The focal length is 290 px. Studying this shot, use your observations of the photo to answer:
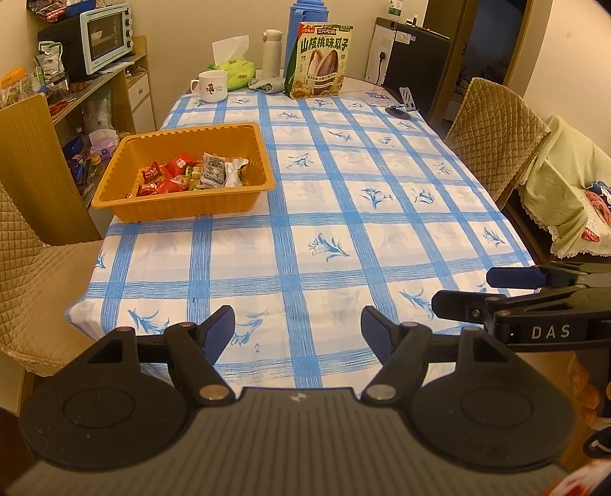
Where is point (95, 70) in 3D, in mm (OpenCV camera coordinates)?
(-855, -723, 803)

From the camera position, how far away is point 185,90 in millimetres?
1364

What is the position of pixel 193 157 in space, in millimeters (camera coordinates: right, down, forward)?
(-205, -165, 515)

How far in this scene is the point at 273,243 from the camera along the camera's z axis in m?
0.407

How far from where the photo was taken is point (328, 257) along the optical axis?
40.0 centimetres

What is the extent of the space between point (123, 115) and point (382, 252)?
1.355m

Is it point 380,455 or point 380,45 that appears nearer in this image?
point 380,455

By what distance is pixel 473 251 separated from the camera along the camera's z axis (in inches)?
17.54

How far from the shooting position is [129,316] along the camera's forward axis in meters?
0.302

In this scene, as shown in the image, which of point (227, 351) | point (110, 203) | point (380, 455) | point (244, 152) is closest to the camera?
point (380, 455)

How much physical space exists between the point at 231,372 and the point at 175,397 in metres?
0.252

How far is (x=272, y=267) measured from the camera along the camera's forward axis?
0.379m

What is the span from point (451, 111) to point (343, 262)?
348.3 centimetres

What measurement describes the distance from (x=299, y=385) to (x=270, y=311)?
0.318 ft

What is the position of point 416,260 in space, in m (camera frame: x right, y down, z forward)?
(0.183, 0.030, 0.414)

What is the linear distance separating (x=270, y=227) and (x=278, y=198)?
6.9 cm

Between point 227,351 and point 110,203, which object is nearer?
point 227,351

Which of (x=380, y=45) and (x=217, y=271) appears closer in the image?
(x=217, y=271)

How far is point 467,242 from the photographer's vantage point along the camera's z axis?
1.509ft

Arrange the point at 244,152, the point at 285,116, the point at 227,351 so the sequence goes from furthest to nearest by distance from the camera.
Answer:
1. the point at 285,116
2. the point at 244,152
3. the point at 227,351

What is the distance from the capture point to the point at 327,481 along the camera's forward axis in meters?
0.035

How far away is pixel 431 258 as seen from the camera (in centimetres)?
42.2

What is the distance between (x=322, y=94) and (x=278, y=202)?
55.3 cm
